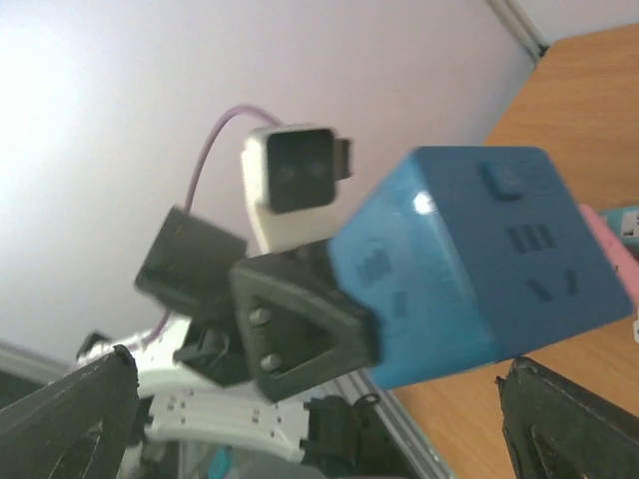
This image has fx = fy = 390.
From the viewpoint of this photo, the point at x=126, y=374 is 0.09 m away.
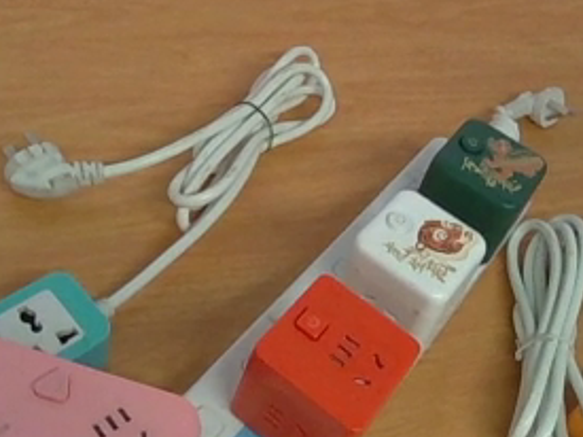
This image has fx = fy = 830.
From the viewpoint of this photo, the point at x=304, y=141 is 0.58 m away.
